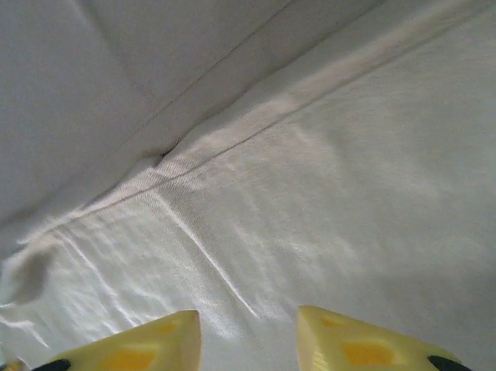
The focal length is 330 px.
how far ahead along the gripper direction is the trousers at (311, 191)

~88 millimetres

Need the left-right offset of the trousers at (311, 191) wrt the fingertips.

right: 34 millimetres

